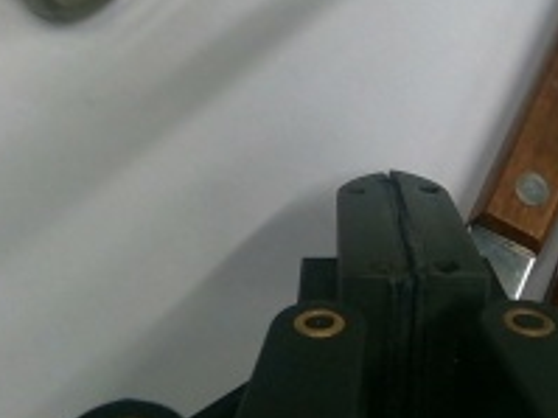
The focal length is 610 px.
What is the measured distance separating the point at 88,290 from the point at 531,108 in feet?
0.296

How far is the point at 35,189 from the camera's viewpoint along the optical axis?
121 millimetres

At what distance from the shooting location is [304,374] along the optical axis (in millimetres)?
63

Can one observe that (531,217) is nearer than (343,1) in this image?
Yes

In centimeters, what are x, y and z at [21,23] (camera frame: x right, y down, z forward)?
(-5.4, -3.9, 13.0)

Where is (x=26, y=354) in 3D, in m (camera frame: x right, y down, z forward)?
(-0.045, 0.026, 0.114)

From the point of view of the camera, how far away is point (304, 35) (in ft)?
0.416

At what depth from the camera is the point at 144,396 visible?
111mm

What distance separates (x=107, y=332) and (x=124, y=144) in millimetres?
36

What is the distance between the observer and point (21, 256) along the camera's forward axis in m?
0.118

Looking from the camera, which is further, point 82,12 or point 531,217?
point 82,12

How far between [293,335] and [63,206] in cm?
6.8

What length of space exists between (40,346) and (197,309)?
28 millimetres

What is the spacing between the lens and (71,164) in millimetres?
122

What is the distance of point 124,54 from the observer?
128 mm

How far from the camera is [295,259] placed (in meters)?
0.115

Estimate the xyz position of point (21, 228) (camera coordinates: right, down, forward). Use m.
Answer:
(-0.048, 0.004, 0.120)

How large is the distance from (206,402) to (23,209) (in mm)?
51

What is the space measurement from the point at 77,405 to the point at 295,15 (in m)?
0.086

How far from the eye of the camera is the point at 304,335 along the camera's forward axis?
69 millimetres
